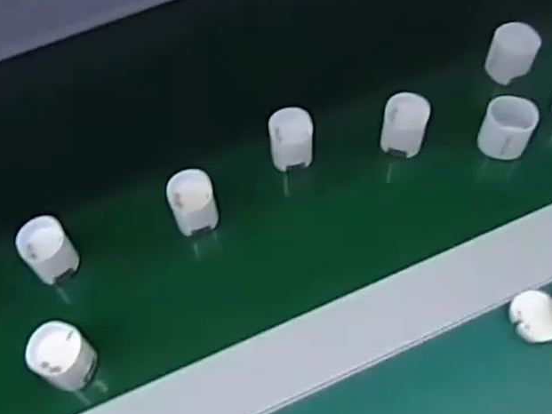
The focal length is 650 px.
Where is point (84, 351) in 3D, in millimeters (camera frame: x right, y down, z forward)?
(-113, 83, 391)

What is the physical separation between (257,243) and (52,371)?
0.165 meters

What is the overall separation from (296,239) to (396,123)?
108mm

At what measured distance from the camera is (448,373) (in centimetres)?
42.5

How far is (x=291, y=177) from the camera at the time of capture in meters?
0.494

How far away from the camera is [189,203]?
426mm

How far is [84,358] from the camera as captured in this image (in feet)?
1.276

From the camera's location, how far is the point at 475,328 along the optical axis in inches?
16.29

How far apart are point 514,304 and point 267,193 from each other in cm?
18.6

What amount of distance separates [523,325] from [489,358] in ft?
0.112

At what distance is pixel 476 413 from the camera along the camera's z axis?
1.371ft

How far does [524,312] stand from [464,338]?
0.042 metres

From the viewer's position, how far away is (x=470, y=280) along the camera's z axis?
508 millimetres

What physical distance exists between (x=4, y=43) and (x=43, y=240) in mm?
245

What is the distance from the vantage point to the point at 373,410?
43.7 cm

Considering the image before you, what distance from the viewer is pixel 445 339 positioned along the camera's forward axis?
42.3cm

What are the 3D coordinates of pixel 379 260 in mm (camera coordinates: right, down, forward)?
(68, 34, 457)

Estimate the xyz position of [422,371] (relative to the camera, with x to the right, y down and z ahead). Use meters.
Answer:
(0.089, 0.099, 0.429)
